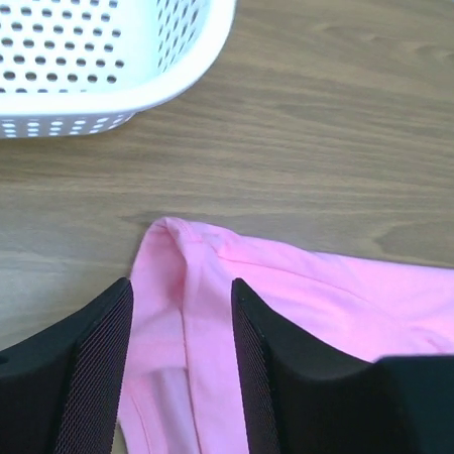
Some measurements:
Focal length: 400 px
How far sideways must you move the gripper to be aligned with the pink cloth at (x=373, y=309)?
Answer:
13.2 cm to the right
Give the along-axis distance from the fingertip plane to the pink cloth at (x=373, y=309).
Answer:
About 5.5 cm
